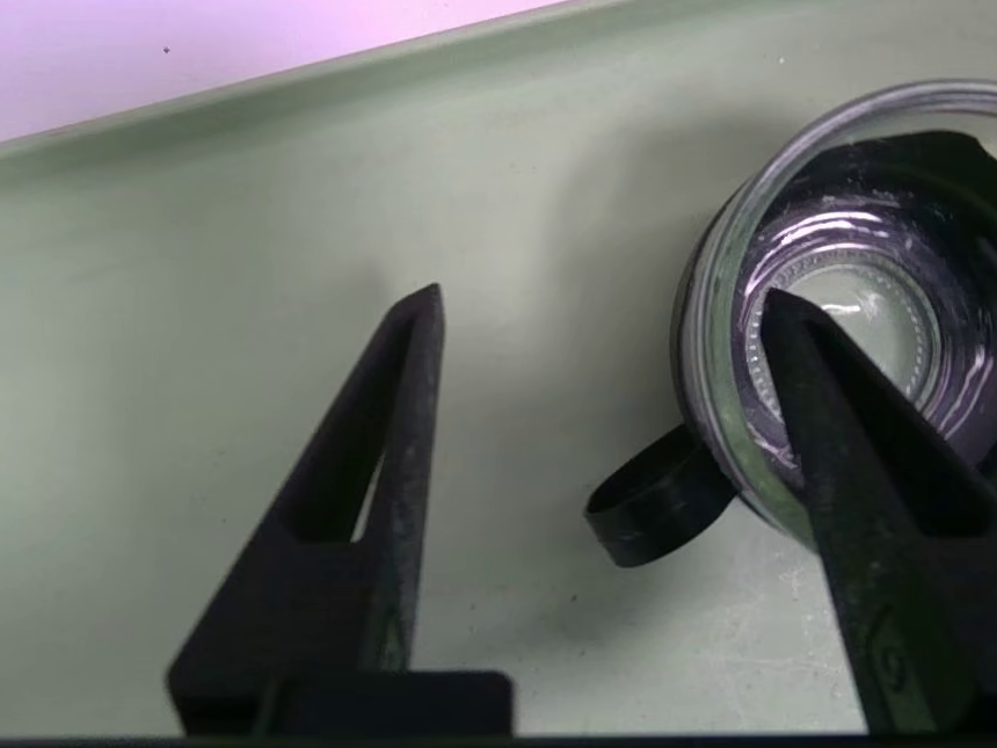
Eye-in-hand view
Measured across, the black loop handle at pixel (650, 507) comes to 18 millimetres.
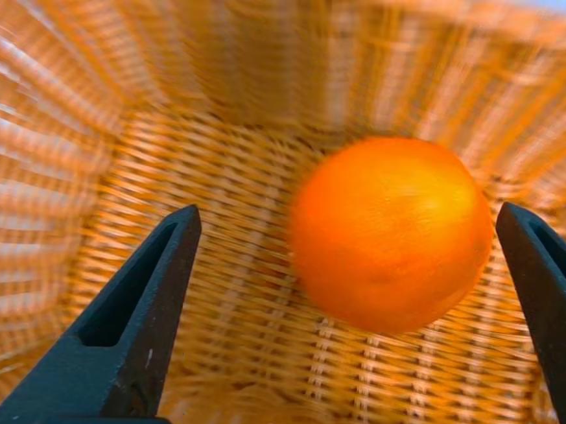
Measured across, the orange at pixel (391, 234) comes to 69 millimetres.
